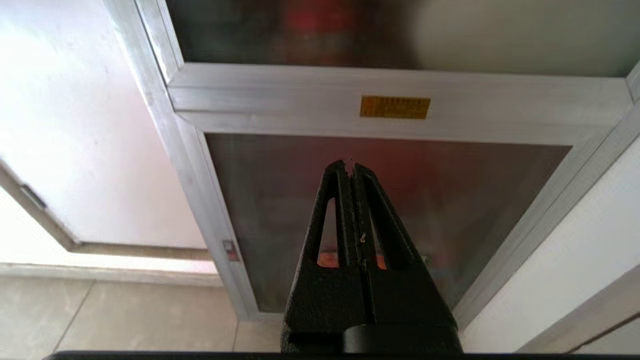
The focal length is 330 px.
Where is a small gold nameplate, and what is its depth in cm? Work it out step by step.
Pixel: (395, 107)
Edges: (360, 106), (428, 108)
Size in pixels = √((428 - 360)² + (108 - 106)²) = 68 px
True size ≈ 9.3 cm
Distance from the camera = focal length × true size / size in pixels = 330 × 9.3 / 68 = 45.1 cm
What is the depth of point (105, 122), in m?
0.771
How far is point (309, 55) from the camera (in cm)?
40.3
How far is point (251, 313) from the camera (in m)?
0.977
